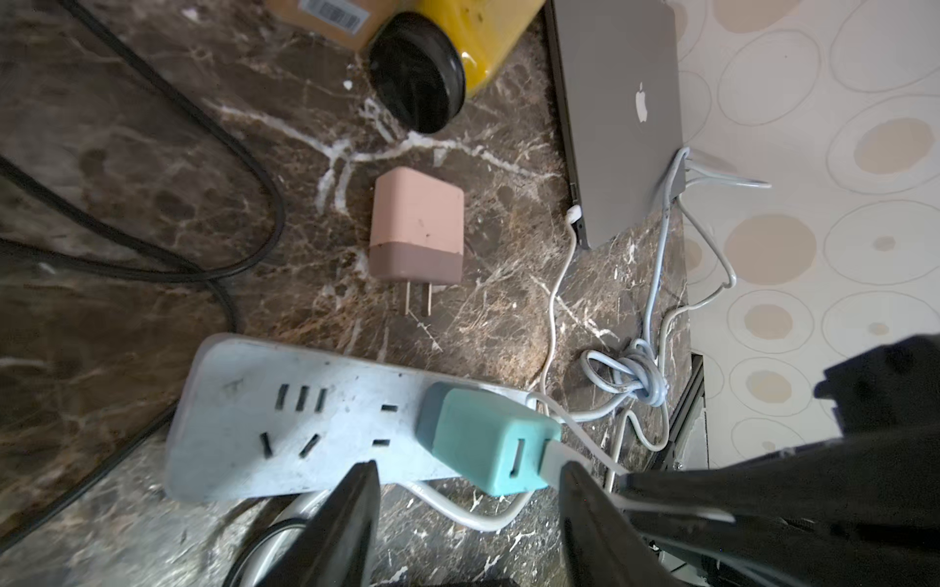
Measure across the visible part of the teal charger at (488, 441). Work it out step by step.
True span ≈ 5.1 cm
Endpoints: (420, 412), (540, 464)
Span in pixels = √((540 − 420)² + (464 − 412)²) = 131 px
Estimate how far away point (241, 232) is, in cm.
12.3
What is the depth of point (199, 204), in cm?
11.5
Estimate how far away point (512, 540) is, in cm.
23.9
